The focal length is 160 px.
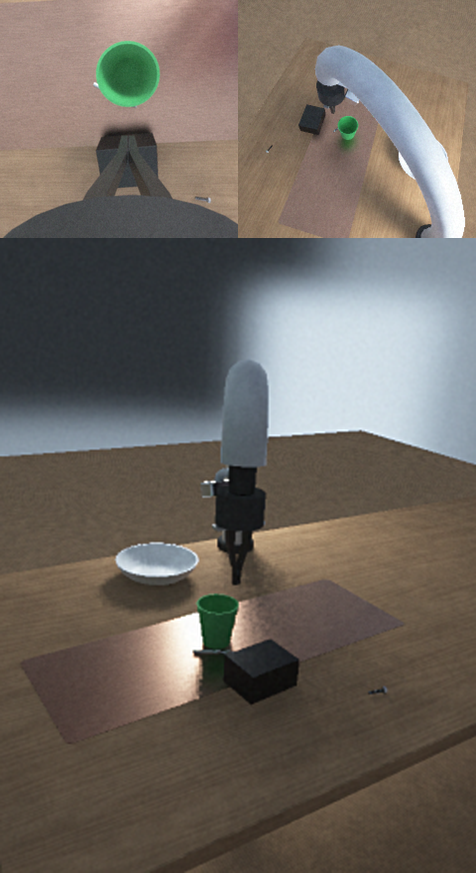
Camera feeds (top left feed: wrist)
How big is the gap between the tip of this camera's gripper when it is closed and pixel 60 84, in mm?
182

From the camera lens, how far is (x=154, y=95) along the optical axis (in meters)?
0.267

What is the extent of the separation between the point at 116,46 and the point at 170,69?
11.4 centimetres

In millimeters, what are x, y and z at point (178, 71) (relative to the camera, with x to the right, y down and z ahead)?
(96, -76, 252)

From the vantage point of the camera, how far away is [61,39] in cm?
25.0

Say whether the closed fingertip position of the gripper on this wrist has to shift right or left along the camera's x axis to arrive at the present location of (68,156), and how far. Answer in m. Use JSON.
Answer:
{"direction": "left", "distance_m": 0.104}

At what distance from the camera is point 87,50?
0.828ft

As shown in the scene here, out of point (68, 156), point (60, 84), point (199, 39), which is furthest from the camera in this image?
point (68, 156)

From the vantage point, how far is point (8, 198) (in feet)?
1.160

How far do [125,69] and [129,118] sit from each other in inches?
3.26

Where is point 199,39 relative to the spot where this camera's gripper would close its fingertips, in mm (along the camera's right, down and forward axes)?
(114, -141, 93)

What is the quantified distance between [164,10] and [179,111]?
0.512ft

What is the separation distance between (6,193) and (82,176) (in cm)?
16.3

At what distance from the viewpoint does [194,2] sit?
0.222 meters

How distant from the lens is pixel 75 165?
31.9 cm

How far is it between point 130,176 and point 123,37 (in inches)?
8.57

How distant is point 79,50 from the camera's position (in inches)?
9.98

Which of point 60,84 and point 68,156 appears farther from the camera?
point 68,156

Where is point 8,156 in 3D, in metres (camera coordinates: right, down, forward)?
(-0.209, 0.071, 0.321)

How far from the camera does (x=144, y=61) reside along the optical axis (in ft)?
0.717

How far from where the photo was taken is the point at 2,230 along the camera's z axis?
38.4 cm

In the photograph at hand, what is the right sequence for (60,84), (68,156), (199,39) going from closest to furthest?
(199,39), (60,84), (68,156)

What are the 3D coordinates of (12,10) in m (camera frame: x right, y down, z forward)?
(-0.152, -0.155, 0.243)

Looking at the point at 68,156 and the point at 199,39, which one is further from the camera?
the point at 68,156

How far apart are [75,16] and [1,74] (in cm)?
15.1
